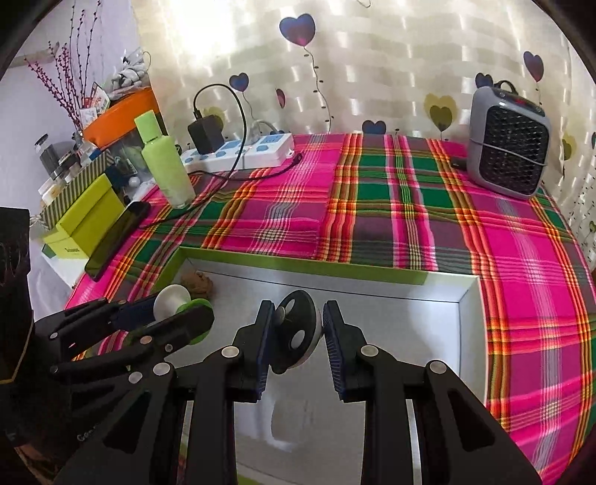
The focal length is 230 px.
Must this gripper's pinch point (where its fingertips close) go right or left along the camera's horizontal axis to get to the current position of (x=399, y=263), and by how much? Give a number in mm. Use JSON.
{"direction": "right", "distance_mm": 84}

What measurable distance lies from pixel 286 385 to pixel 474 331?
126mm

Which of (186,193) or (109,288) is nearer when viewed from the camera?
(109,288)

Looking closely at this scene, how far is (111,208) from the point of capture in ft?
1.158

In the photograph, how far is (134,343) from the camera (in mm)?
87

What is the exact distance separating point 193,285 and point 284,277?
3.02 inches

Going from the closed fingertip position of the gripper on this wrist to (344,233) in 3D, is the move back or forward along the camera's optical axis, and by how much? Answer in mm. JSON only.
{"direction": "forward", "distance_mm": 80}

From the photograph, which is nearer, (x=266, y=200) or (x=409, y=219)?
(x=409, y=219)

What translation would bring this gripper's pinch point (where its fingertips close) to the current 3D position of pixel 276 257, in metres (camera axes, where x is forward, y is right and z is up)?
(0.032, -0.015, 0.031)

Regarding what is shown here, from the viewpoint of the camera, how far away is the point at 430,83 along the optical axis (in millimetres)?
273

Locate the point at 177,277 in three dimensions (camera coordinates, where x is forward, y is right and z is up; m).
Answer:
(0.191, -0.110, -0.025)

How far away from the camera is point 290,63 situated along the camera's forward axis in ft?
1.035

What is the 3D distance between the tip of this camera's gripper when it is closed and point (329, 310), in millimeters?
27

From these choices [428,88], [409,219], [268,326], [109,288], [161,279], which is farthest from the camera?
[428,88]

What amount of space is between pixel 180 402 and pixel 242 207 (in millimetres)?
235

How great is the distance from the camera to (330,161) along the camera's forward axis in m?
0.308

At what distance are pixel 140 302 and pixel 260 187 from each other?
0.209 metres

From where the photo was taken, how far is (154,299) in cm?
13.4

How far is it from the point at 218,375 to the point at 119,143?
1.836 ft

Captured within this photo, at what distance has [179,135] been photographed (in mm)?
463

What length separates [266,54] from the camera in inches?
12.33

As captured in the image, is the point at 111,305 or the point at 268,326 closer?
the point at 268,326

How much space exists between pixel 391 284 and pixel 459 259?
81mm

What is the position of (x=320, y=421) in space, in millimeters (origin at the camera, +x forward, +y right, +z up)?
(112, 15, -105)

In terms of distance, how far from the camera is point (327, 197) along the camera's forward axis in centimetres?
25.3

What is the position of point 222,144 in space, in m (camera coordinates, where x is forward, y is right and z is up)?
(0.382, -0.140, 0.198)

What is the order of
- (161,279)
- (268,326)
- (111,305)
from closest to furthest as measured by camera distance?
(268,326), (111,305), (161,279)
